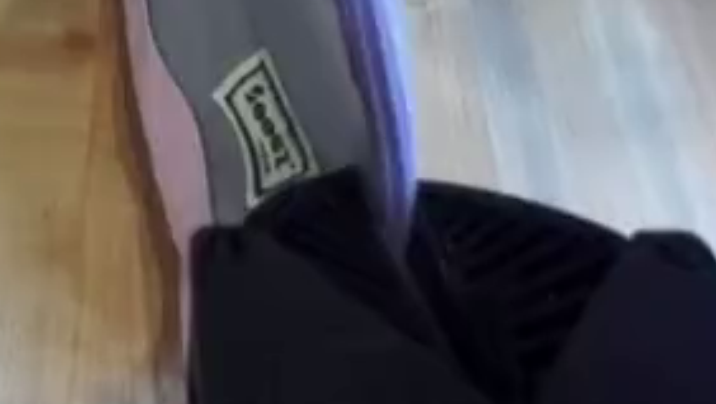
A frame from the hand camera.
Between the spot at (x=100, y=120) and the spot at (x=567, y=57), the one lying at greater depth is the spot at (x=567, y=57).
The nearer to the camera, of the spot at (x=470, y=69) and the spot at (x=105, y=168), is the spot at (x=105, y=168).
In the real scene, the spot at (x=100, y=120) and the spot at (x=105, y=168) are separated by 1.7 centimetres, point to point.
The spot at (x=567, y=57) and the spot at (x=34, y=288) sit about 20.6 centimetres from each other.
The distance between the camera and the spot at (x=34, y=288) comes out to 25.0 centimetres.
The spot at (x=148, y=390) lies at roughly 25.0 centimetres from the camera.
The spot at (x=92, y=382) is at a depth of 24.5 centimetres.
